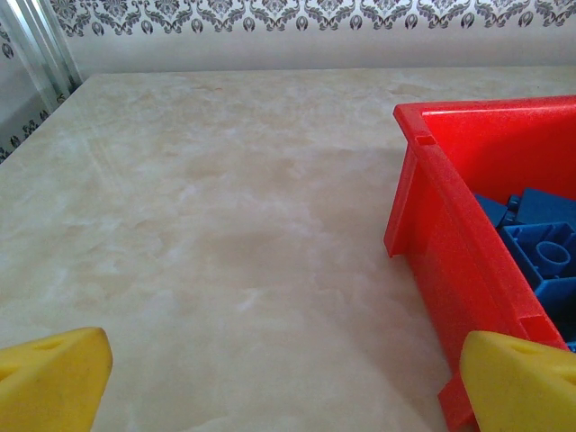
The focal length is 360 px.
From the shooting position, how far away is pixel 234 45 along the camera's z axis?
41.2 cm

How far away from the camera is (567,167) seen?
0.203 metres

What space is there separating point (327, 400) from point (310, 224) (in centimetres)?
10.8

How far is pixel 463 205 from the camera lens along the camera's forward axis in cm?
12.8

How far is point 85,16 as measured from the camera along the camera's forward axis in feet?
1.312

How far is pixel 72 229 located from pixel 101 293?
0.212ft

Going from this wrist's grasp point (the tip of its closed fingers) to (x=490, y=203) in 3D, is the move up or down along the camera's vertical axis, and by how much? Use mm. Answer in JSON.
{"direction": "up", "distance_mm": 42}

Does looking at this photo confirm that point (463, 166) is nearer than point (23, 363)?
No

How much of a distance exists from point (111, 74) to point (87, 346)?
42.4 centimetres

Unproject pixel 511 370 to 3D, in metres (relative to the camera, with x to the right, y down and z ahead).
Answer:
(0.049, 0.032, 0.075)

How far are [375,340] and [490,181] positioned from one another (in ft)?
0.381

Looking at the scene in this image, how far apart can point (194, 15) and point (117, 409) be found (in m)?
0.393

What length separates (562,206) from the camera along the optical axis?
186 mm

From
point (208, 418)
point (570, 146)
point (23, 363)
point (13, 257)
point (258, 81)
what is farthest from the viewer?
point (258, 81)

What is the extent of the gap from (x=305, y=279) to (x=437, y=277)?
0.071 m

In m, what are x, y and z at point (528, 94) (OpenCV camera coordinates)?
(0.241, -0.121, 0.343)

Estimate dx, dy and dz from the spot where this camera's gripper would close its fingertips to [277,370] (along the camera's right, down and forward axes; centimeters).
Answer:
(-0.3, 3.7, 7.2)

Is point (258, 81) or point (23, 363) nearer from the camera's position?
point (23, 363)

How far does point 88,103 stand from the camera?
369mm

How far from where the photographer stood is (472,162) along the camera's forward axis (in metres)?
0.197

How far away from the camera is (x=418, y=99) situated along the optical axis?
0.346 metres

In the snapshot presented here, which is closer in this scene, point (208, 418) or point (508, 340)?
point (508, 340)

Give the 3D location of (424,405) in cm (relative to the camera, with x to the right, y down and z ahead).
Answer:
(6.2, 8.1, 15.2)

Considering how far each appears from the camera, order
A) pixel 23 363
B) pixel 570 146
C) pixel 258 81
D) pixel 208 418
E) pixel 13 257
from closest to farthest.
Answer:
pixel 23 363
pixel 208 418
pixel 570 146
pixel 13 257
pixel 258 81

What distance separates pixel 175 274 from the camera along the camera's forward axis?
209mm

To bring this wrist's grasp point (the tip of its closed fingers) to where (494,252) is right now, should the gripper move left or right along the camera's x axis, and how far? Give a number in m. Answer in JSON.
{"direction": "right", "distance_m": 0.068}

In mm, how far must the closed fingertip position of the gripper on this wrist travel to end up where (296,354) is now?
84
